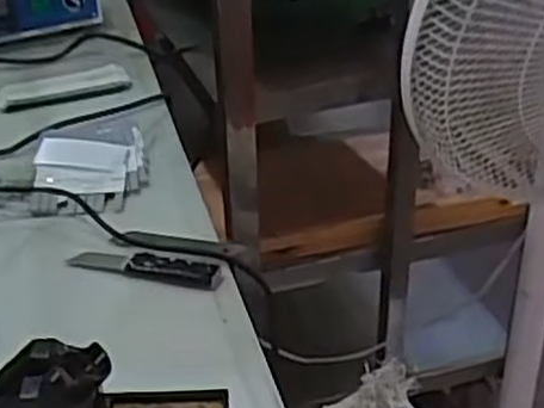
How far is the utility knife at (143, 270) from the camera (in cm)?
64.2
